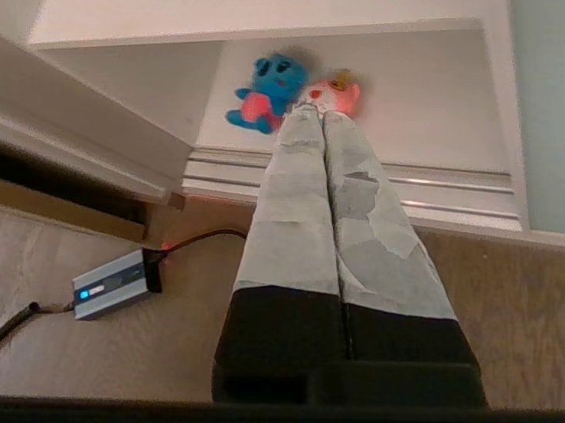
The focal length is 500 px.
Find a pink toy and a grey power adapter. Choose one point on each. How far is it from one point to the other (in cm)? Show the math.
Pink toy: pixel (330, 95), depth ≈ 92.1 cm
Grey power adapter: pixel (115, 284), depth ≈ 113.3 cm
Offset in the image plane ≈ 62.3 cm
Depth offset = 113.3 − 92.1 = 21.2 cm
Total distance = √(offset in the image plane² + depth offset²) = √(62.3² + 21.2²) = 65.8 cm
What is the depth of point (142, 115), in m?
0.983
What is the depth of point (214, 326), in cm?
104.4
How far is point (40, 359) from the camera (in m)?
1.225
